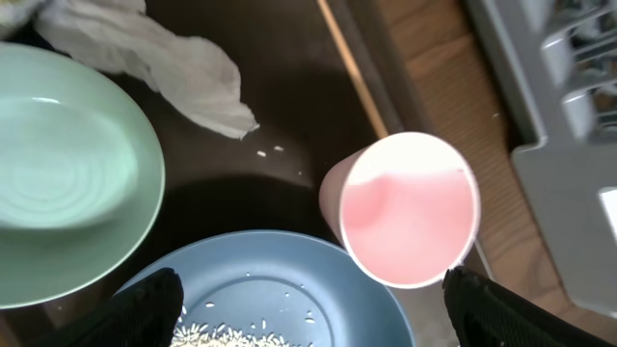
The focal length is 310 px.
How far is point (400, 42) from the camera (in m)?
0.245
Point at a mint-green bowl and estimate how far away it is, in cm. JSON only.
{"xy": [67, 173], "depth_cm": 18.6}
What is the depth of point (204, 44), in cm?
20.5
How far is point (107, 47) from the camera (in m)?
0.190
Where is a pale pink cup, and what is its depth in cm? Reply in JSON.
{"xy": [410, 208], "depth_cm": 20.5}
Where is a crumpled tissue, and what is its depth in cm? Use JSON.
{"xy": [165, 58], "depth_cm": 19.7}
